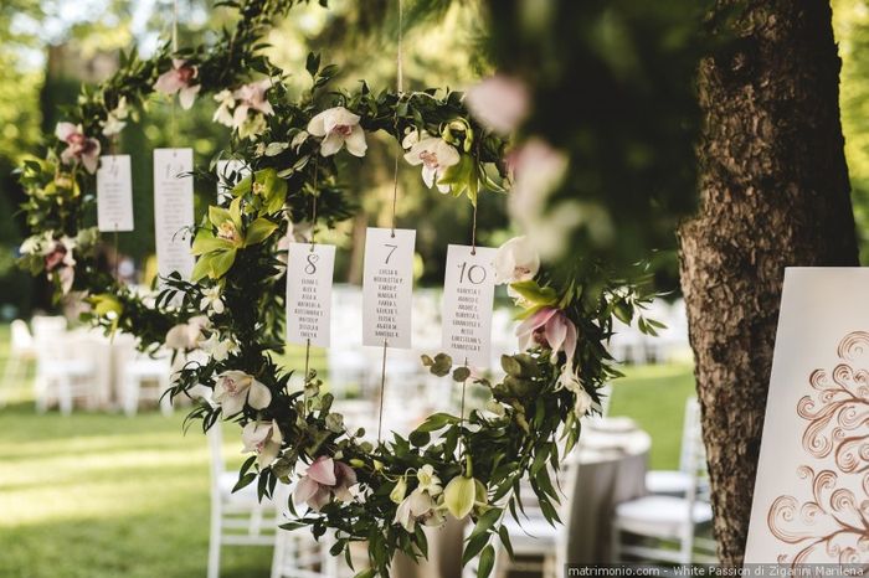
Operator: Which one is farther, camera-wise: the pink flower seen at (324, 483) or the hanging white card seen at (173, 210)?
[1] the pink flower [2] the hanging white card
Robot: 2
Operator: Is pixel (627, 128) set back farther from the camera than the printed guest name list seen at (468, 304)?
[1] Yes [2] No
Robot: 2
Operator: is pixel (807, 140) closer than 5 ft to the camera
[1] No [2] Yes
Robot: 1
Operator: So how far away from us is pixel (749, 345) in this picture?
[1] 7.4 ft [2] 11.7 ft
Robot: 1
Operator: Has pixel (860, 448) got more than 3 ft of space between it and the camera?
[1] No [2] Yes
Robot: 2
